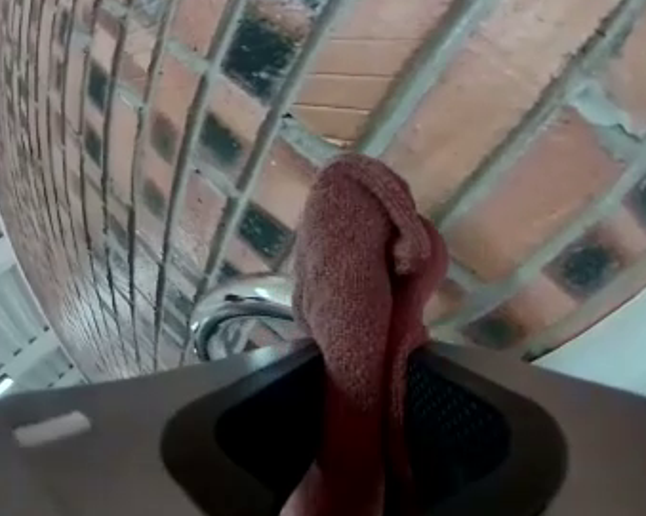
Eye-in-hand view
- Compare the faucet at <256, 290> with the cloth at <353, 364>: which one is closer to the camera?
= cloth
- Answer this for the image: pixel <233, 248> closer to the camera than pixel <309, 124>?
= No.
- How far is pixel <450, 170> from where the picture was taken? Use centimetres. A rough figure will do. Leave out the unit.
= 14
